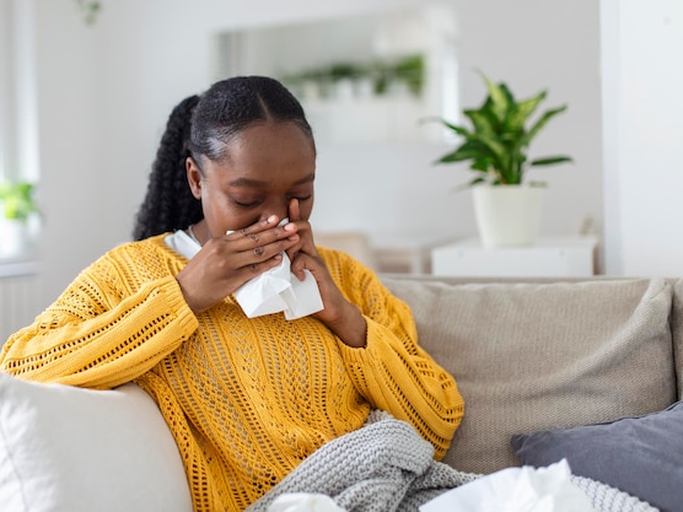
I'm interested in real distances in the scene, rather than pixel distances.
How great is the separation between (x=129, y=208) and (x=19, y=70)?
2.86ft

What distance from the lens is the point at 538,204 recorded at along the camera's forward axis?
240 centimetres

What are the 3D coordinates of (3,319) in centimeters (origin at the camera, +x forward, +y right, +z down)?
(371, -145, 27)

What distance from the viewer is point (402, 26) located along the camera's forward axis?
4.03 m

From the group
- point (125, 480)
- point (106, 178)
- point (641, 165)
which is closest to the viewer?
point (125, 480)

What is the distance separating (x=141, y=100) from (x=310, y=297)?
3.40 metres

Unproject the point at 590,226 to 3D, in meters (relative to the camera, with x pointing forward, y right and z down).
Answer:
(3.67, 1.05, -0.12)

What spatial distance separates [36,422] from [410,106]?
3224 mm

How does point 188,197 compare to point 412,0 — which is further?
point 412,0

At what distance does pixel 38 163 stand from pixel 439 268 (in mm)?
2357

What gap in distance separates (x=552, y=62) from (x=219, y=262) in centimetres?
289

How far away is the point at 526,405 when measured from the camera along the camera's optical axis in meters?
1.50

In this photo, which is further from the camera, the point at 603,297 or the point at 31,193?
the point at 31,193

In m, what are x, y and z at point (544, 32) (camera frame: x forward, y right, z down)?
(3.81, 0.89, -0.98)

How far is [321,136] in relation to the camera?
4222 mm

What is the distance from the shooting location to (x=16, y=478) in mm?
1015

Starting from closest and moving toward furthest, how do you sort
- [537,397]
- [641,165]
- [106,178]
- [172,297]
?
[172,297] < [537,397] < [641,165] < [106,178]

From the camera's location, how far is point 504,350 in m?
1.56

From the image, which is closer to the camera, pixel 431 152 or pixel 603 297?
pixel 603 297

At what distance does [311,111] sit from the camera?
4.23 m

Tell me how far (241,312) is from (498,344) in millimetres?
491

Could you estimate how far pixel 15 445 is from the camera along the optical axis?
1.03 m

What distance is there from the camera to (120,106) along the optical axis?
14.8 ft
